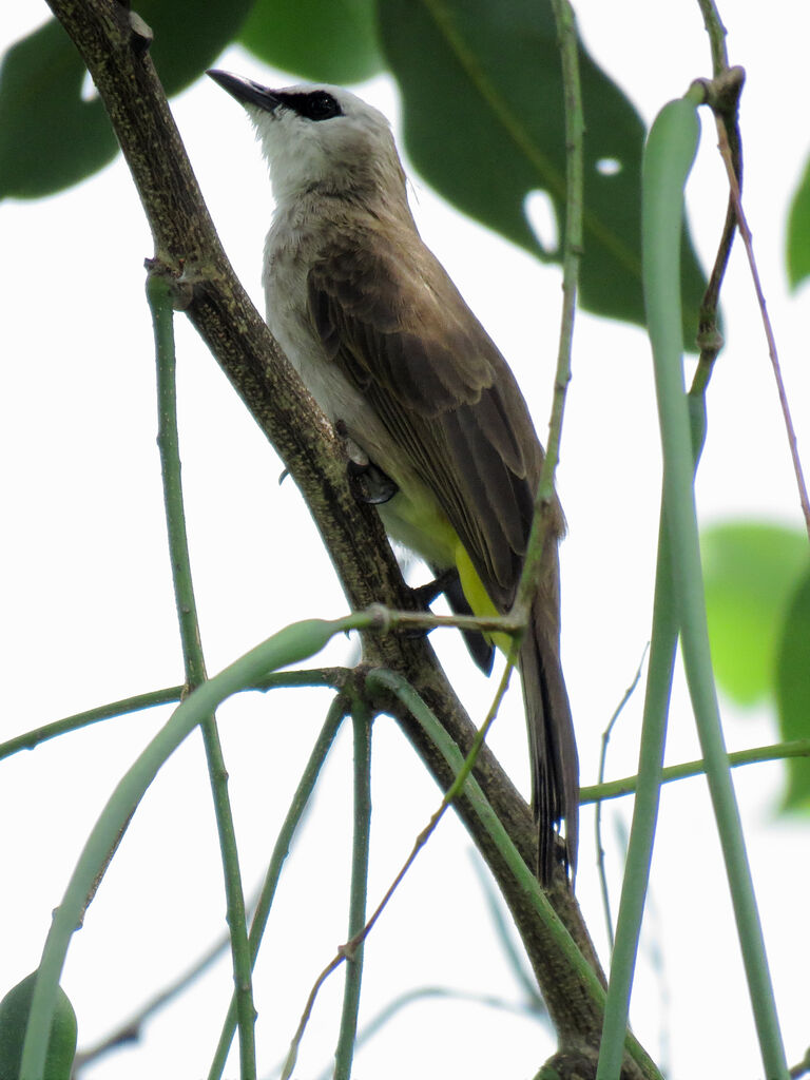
Based on the photo, the length of the bird is estimated at 20 cm.
The bird sits 47 cm from the camera.
